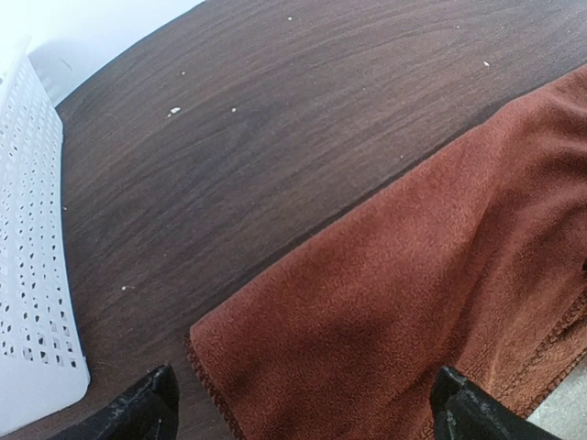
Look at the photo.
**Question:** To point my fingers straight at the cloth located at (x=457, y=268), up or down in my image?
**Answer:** Up.

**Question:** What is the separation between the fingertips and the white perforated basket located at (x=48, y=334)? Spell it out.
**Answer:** Fifteen centimetres.

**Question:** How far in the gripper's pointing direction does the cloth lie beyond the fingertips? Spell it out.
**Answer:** Five centimetres.

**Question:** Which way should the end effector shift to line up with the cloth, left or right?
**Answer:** Right.

